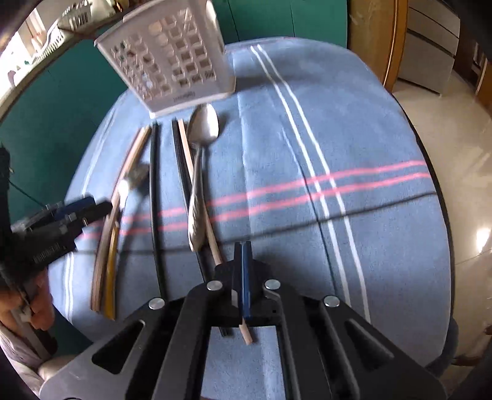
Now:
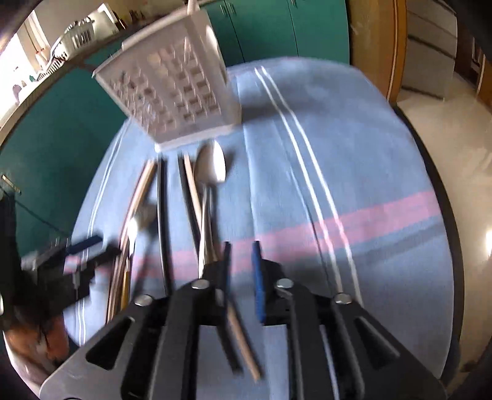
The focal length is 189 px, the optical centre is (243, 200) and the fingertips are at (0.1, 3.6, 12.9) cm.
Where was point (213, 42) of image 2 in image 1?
[213, 17]
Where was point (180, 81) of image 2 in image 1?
[179, 49]
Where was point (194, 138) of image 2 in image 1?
[189, 104]
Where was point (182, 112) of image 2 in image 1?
[179, 79]
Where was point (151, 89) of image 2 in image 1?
[149, 57]
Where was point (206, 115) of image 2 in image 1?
[201, 82]
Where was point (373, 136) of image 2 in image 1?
[365, 107]
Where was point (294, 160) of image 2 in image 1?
[287, 123]
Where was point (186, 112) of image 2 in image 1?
[183, 79]
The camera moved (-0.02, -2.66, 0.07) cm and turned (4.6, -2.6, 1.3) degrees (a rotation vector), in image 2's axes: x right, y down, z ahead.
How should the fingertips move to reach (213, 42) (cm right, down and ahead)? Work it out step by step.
Match in image 1: (213, 17)
Lens distortion: too large to triangulate
Depth ~ 16.2 cm
Right of the camera ~ -3.6 cm
Down from the camera ~ -18.5 cm
From the fingertips = (right, down, depth) - fingertips = (-3.6, -18.5, 16.2) - (0.1, 3.6, 12.9) = (-3.7, -22.1, 3.3) cm
Between the fingers? no
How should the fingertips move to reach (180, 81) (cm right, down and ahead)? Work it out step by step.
Match in image 1: (179, 49)
Lens distortion: too large to triangulate
Depth ~ 16.7 cm
Right of the camera ~ -6.9 cm
Down from the camera ~ -12.9 cm
From the fingertips = (right, down, depth) - fingertips = (-6.9, -12.9, 16.7) - (0.1, 3.6, 12.9) = (-7.0, -16.5, 3.8) cm
Between the fingers? no
